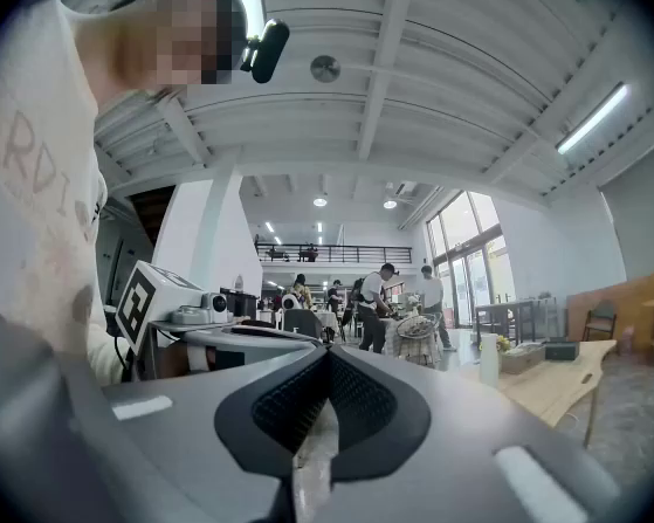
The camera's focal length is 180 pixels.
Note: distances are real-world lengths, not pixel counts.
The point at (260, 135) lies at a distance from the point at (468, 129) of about 2.33 m.
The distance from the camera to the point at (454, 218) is 5.38 m.
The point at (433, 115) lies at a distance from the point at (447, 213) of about 5.67 m.
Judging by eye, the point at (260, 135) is 1.67 m from the camera.
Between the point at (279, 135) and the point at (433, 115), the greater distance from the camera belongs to the point at (279, 135).
